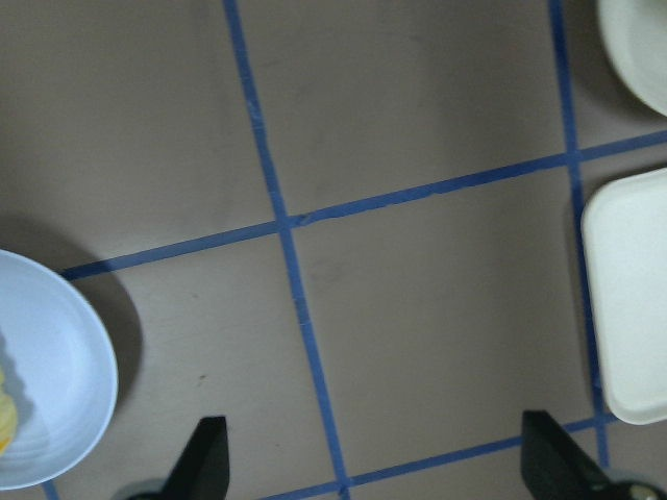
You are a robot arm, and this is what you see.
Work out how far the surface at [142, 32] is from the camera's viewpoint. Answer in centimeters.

Around 35.3 centimeters.

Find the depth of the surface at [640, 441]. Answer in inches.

Around 17.5 inches.

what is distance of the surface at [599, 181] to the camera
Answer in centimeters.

Around 39.5 centimeters.

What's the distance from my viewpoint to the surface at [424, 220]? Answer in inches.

Around 15.4 inches.

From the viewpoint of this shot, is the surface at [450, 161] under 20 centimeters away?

No.

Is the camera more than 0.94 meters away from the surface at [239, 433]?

No.

